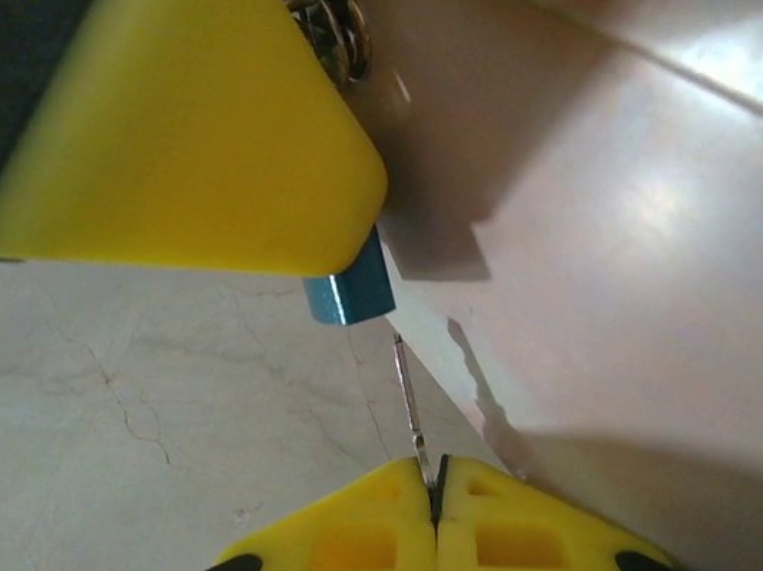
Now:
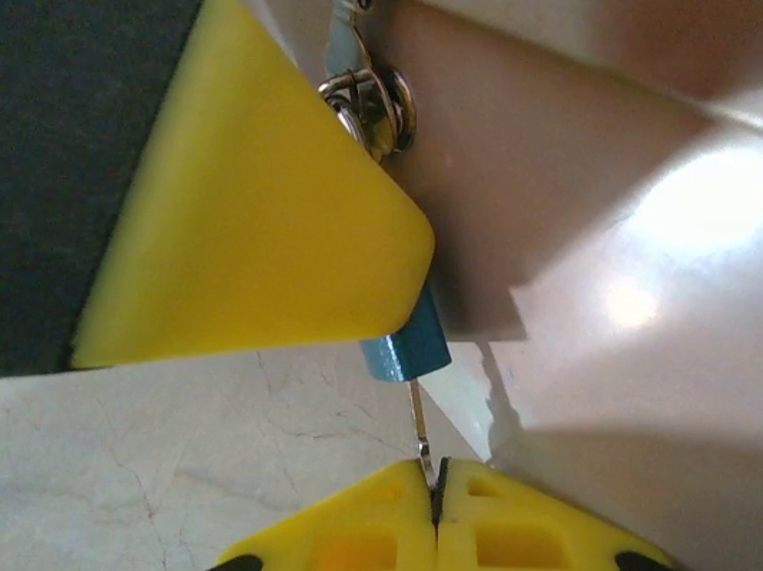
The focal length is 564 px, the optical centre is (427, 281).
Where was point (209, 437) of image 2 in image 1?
[165, 305]
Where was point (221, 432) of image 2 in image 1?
[177, 300]
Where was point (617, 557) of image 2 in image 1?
on the gripper
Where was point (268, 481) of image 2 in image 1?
[230, 338]
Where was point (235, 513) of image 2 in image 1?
[197, 369]
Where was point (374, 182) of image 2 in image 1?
moved
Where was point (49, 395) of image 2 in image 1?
out of view
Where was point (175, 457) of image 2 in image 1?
[129, 327]
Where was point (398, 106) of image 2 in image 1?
moved
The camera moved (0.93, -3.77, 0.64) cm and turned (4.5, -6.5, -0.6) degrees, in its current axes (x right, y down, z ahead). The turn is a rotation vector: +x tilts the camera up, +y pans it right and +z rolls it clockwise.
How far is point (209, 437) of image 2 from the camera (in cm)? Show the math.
Same point in image 1: (165, 305)
Lens distortion: small
Corrected for the turn = (165, 305) rotated by (-4.5, 6.5, 0.6) degrees = (237, 345)
Parallax in y = 345 - 437 = -92 px
Pixels from centre = 345 - 281 = 64 px
Depth = (focal length * move down - pixels from centre * move ahead) / parallax = (564 * (-3.77) - 64 * 0.64) / (-92) = (-2126.28 - 40.96) / (-92) = -2167.24 / (-92) = 23.6 cm
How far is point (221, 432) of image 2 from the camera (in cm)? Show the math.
Same point in image 1: (177, 300)
Lens distortion: small
Corrected for the turn = (177, 300) rotated by (-4.5, 6.5, 0.6) degrees = (249, 341)
Parallax in y = 341 - 432 = -91 px
Pixels from centre = 341 - 281 = 60 px
Depth = (focal length * move down - pixels from centre * move ahead) / parallax = (564 * (-3.77) - 60 * 0.64) / (-91) = (-2126.28 - 38.4) / (-91) = -2164.68 / (-91) = 23.8 cm
